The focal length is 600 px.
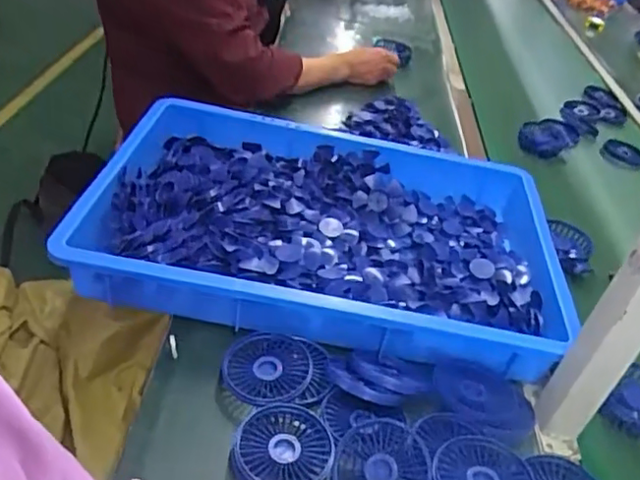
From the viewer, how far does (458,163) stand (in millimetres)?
854

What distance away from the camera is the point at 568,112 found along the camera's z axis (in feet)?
3.954

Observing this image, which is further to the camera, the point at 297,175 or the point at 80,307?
the point at 80,307

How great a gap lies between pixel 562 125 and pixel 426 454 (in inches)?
32.64

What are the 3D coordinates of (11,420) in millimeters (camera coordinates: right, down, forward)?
(-138, 81, 269)

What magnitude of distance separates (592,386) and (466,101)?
0.754m

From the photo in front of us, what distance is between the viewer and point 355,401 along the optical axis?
1.895 ft

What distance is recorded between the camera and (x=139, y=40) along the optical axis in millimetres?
1106

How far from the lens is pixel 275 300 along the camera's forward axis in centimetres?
60.5

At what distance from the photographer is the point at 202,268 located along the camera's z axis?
623 mm

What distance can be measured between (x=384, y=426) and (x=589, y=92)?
1061 mm

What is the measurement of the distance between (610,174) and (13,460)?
1.088 meters

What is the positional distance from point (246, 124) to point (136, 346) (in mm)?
555

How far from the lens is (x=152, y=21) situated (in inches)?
40.87

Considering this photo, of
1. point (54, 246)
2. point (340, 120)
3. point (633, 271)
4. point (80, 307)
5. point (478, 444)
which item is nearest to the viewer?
point (633, 271)

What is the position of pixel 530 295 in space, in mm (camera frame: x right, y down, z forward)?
(245, 65, 694)

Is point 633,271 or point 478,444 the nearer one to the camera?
point 633,271

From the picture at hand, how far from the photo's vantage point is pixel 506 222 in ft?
2.756

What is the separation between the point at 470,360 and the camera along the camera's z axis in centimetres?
62.3

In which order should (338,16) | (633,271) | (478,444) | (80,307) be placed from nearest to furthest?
1. (633,271)
2. (478,444)
3. (80,307)
4. (338,16)

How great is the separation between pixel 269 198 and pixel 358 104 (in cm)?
37.4

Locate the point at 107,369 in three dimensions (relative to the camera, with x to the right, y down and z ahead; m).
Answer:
(-0.414, 0.252, 1.170)

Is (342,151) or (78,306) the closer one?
(342,151)
